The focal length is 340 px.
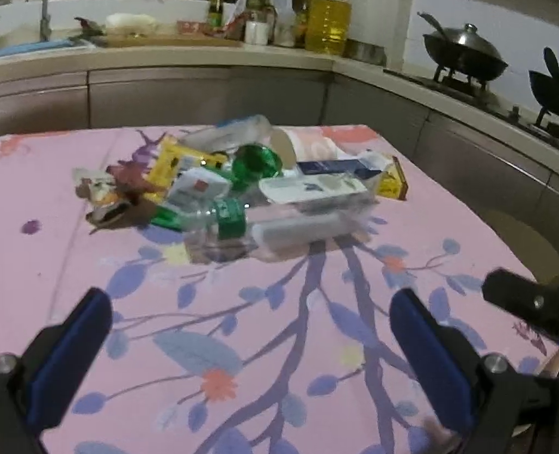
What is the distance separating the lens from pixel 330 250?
0.359m

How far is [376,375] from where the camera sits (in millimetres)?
248

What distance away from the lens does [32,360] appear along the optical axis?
0.064 m

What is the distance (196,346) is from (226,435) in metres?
0.075

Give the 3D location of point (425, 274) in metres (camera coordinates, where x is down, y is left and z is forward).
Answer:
(0.055, -0.166, 0.354)

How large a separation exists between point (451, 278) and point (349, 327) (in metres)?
0.159

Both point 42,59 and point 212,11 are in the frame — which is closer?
point 42,59

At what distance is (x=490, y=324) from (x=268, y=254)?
0.260 metres

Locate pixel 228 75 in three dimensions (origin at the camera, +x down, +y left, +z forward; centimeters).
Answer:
(-40.0, 13.1, 81.8)

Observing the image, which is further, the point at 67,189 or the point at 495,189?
the point at 495,189

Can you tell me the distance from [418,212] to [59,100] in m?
0.734

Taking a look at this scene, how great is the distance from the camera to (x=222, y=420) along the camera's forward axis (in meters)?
0.201

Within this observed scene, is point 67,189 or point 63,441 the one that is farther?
point 67,189

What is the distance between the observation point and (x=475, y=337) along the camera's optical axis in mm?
290

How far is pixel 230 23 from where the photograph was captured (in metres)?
1.097

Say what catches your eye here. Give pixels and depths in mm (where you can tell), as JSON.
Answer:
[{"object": "pink flowered tabletop", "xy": [25, 207], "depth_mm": 315}, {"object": "yellow packet", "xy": [174, 164], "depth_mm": 392}, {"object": "clear plastic bottle", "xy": [276, 229]}]

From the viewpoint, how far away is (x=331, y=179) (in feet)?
1.148

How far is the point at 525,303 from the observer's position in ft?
0.404
